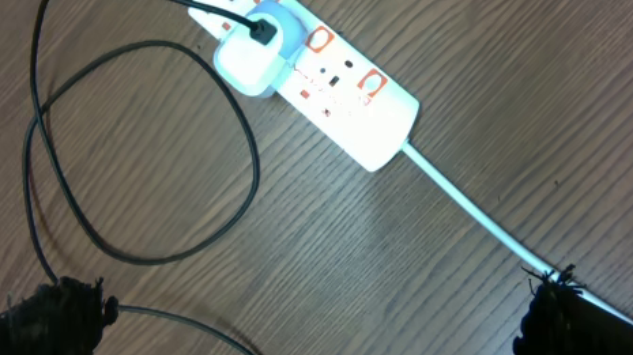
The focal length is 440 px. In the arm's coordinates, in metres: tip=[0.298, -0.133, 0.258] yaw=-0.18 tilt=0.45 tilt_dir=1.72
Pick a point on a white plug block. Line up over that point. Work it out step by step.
White plug block: at (353, 101)
Going straight down, the gripper lands at: (370, 184)
Gap right in the image: about -0.012 m
Gap up in the image: about 0.065 m
Image right, in the arm's axes = (cos(yaw), sin(yaw)) = (cos(-0.18), sin(-0.18)) = (0.984, -0.179)
Image up, in the arm's axes = (-sin(yaw), cos(yaw)) = (0.179, 0.984)
Move = gap right * image right + gap up * image up = -0.012 * (0.984, -0.179) + 0.065 * (0.179, 0.984) = (0.000, 0.066) m
New position = tip + move = (0.298, -0.133) + (0.000, 0.066) = (0.298, -0.067) m
Length of the move = sqrt(0.000^2 + 0.066^2) = 0.066 m
Lined up before moving (within 0.02 m)? 0.066 >= 0.02, so no
